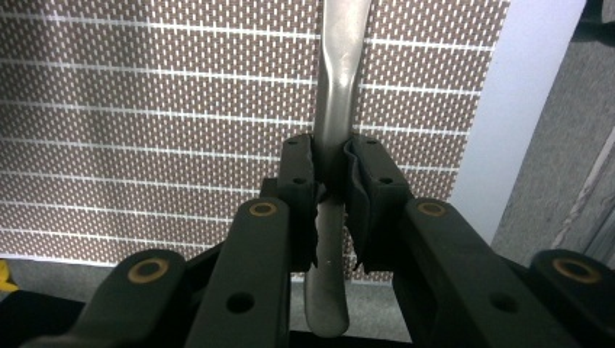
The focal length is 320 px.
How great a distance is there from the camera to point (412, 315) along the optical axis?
7.6cm

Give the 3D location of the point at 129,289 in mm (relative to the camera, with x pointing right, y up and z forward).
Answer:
(-31, -20, 54)

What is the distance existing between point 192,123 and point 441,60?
0.080m

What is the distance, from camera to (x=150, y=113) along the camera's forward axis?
0.332 feet

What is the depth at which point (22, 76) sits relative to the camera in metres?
0.097

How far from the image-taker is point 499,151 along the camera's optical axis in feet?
0.340

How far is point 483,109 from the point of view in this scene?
0.098 meters

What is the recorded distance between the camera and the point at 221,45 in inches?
3.61

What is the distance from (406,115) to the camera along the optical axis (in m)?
0.099

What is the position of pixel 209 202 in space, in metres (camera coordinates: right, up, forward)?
(-0.036, -0.010, 0.115)

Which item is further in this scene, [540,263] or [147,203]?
[147,203]

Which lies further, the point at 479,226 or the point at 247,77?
the point at 479,226

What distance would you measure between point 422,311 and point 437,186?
0.164ft

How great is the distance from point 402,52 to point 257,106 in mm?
46

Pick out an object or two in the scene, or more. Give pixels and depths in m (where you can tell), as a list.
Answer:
- woven placemat [158, 131]: 0.104 m
- table knife [334, 87]

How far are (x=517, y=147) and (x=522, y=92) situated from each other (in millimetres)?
18

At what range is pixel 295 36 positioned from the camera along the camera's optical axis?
90 millimetres
